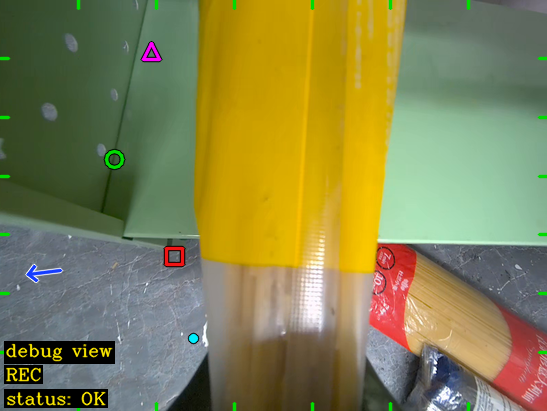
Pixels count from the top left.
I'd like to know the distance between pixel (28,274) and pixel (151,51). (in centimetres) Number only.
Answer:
22.6
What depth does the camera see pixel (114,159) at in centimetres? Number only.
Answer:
12.6
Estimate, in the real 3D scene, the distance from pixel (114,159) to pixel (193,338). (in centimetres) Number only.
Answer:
17.1
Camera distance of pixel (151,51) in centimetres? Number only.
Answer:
14.4
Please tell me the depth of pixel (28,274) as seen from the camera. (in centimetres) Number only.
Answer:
22.6
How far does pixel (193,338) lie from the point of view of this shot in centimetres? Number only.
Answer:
22.5
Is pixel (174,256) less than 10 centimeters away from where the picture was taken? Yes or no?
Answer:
No.
